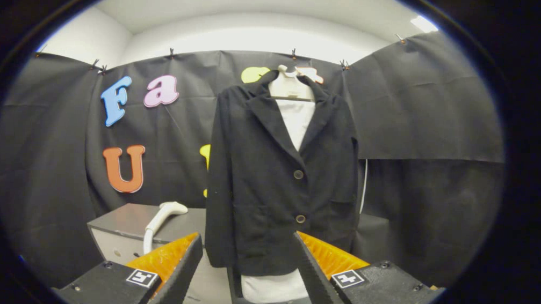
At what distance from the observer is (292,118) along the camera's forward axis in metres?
0.46

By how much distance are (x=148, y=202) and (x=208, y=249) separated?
0.64 metres

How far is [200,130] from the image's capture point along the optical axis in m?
0.83

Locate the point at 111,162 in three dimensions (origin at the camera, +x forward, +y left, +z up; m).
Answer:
(0.678, 0.910, -0.038)

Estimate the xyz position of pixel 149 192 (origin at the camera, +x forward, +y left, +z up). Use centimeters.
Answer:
(73.5, 64.7, -23.9)

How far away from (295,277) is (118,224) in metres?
0.62

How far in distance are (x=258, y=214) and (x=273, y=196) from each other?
2.41 inches

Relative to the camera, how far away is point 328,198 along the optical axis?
437mm

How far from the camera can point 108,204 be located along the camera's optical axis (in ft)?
2.11

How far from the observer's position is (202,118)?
2.744 ft

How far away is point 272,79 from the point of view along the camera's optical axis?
495mm

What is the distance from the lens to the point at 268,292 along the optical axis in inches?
13.15

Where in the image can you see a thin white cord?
(364, 185)

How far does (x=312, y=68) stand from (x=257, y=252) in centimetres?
122.1

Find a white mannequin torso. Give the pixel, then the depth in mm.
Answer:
(297, 117), 463 mm

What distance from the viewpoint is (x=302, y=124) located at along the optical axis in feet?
1.51

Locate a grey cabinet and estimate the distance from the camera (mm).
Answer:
(128, 222), 402 mm

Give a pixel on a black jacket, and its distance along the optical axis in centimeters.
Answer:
(278, 182), 40.7 centimeters

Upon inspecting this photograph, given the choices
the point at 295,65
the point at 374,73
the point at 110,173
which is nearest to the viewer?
the point at 110,173

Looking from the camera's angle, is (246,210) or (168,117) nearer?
(246,210)

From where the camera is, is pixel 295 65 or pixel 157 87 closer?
pixel 157 87
